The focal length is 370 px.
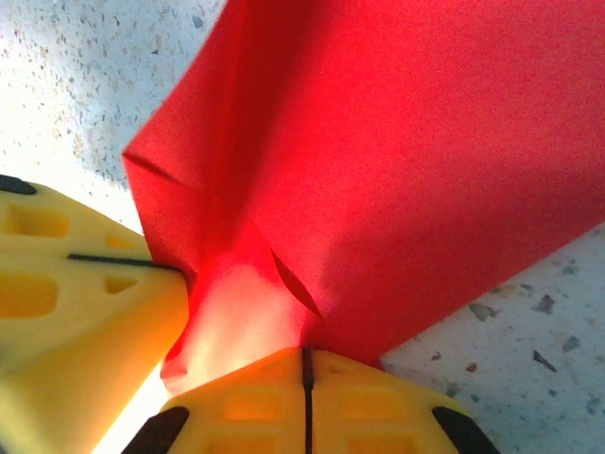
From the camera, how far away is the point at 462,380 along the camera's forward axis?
0.071 m

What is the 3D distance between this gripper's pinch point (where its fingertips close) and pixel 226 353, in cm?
2.7

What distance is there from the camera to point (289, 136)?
0.252 ft

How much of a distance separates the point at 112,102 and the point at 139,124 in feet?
0.056

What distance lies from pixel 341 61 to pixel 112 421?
7.9cm

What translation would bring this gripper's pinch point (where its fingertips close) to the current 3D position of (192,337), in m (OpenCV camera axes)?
(-0.035, -0.002, 0.020)

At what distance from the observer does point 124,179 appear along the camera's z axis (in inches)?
5.12

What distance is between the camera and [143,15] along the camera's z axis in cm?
10.6

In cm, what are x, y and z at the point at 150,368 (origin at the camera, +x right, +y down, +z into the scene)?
(-3.1, 2.8, 7.6)

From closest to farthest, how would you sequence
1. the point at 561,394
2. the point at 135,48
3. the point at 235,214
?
1. the point at 561,394
2. the point at 235,214
3. the point at 135,48

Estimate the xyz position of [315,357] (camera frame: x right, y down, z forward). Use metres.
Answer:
(0.003, 0.028, 0.083)

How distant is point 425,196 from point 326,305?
0.034 meters

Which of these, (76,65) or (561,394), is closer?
(561,394)

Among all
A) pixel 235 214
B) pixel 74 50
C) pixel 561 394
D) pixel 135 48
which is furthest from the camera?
pixel 74 50

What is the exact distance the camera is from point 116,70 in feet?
0.391

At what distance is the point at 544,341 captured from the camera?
61 mm

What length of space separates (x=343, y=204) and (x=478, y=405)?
4.6 centimetres

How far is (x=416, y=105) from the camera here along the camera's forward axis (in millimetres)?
62

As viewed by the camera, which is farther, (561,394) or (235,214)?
(235,214)

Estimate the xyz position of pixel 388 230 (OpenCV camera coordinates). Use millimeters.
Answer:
(16, 0, 70)

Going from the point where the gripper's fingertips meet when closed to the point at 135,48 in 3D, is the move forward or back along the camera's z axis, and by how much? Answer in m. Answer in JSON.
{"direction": "forward", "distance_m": 0.018}

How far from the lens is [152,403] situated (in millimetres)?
153

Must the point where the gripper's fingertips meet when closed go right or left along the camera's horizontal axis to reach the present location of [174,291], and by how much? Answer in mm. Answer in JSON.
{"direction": "left", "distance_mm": 28}

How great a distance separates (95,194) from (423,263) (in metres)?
0.131

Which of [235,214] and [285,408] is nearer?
[285,408]

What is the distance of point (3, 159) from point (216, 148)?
0.608 feet

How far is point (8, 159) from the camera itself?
197 mm
